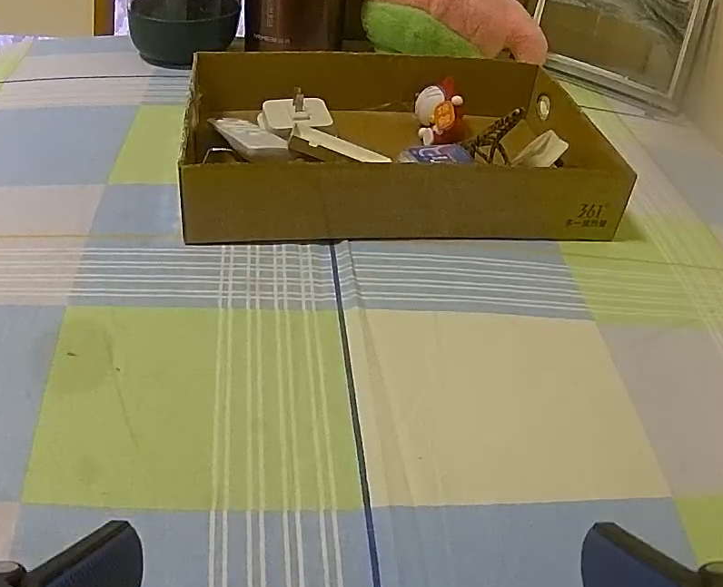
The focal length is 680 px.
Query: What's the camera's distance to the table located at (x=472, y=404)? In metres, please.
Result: 0.379
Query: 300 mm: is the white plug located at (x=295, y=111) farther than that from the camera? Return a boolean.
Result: True
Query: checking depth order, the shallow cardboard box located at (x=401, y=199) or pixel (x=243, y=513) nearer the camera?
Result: pixel (x=243, y=513)
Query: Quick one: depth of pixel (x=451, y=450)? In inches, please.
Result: 13.9
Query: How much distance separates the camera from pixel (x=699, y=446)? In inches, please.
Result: 14.5
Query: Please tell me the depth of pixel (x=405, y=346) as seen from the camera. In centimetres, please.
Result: 41.1
